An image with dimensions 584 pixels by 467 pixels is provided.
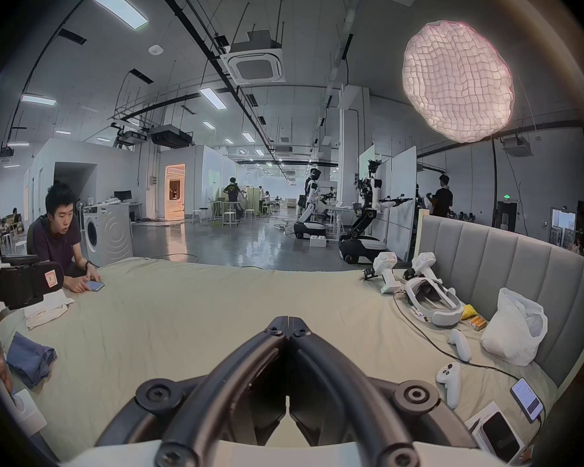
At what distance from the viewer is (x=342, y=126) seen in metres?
5.413

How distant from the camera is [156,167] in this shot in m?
5.808

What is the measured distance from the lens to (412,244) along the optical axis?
7.867ft

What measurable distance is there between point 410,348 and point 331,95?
702.0 cm

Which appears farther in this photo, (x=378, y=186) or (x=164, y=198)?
(x=164, y=198)

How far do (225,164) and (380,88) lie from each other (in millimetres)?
6401

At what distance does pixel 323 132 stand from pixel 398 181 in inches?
196.75

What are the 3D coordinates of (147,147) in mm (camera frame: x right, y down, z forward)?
(-5483, -3295, 5229)

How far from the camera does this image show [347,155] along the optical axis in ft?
18.093

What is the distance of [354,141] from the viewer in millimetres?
5407

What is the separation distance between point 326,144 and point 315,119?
3.765 ft

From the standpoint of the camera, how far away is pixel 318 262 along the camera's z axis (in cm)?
266.6

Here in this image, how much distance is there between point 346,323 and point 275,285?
14.81 inches

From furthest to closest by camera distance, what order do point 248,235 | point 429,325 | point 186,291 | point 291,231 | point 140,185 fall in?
1. point 140,185
2. point 291,231
3. point 248,235
4. point 186,291
5. point 429,325

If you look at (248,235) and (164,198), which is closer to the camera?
(248,235)

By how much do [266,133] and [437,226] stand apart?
25.769 feet

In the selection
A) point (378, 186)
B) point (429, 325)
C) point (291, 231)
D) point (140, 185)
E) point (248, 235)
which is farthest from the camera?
point (140, 185)

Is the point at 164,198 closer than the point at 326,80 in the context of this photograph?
No

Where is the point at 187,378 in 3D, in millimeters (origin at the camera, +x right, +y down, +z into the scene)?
(-236, 325, 292)

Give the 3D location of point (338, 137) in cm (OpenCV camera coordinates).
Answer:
(176.8, -367.1, 639.9)

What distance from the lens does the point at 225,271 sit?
952mm

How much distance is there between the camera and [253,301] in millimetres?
671

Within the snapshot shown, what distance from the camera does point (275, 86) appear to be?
5.091m
